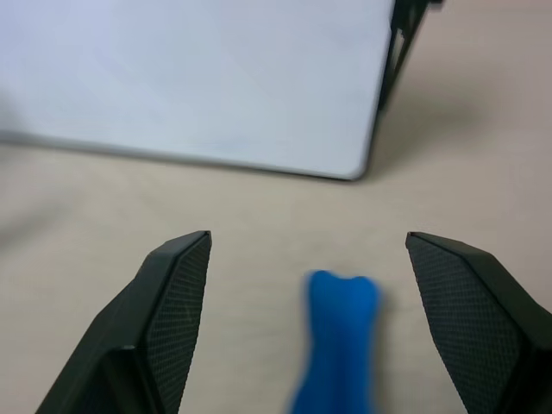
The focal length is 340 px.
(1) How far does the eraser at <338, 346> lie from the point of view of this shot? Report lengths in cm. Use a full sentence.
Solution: From the viewpoint of this photo, the eraser at <338, 346> is 15.1 centimetres away.
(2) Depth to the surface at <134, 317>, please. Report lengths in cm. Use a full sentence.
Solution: The distance between the lens and the surface at <134, 317> is 6.0 centimetres.
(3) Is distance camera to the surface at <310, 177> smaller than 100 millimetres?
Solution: No.
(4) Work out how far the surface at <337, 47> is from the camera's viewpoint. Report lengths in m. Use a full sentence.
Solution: The z-distance from the camera to the surface at <337, 47> is 0.172 metres.
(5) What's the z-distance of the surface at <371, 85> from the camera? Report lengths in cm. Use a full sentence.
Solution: The camera is separated from the surface at <371, 85> by 18.1 centimetres.
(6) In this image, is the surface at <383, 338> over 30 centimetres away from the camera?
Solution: No.
